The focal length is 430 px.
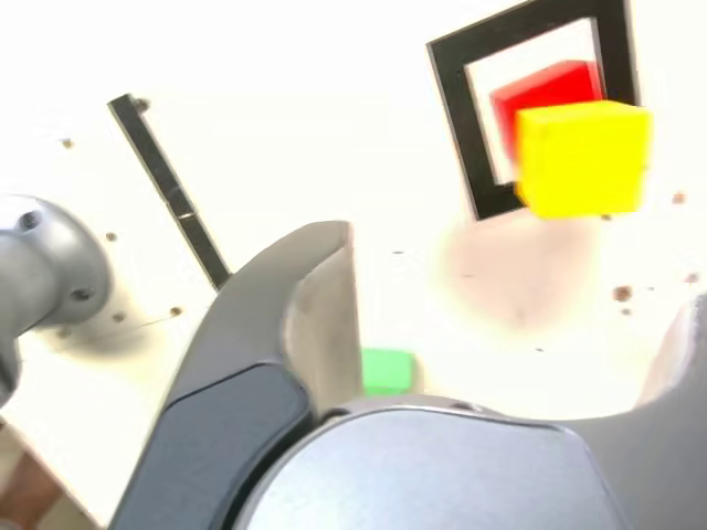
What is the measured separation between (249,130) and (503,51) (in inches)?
5.87

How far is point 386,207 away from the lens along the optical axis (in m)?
0.27

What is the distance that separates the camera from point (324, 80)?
24.2cm

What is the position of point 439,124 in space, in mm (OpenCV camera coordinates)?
(51, -80, 245)

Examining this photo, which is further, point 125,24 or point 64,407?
point 64,407

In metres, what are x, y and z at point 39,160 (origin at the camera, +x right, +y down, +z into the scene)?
(-0.209, -0.071, 0.287)

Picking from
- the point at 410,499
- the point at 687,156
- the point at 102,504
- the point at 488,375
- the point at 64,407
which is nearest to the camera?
the point at 410,499

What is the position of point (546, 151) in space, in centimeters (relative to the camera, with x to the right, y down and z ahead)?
(7.6, -4.4, 16.6)

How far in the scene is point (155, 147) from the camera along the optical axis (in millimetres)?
272

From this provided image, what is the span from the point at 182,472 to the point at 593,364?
0.31m

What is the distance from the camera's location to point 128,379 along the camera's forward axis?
1.206 feet

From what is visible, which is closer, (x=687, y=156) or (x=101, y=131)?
(x=687, y=156)

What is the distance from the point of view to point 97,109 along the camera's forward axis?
0.27 meters

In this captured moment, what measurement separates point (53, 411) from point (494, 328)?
401mm

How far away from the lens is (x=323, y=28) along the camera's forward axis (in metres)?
0.23

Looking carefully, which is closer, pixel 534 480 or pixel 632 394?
pixel 534 480

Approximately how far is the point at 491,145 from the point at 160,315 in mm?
265

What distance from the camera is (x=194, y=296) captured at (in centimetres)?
32.0

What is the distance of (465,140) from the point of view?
0.25m

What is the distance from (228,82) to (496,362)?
0.845 feet

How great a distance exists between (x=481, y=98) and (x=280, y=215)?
0.458ft

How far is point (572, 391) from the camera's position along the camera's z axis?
0.31 metres

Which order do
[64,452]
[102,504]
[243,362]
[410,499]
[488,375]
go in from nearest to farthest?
[410,499] → [243,362] → [488,375] → [64,452] → [102,504]
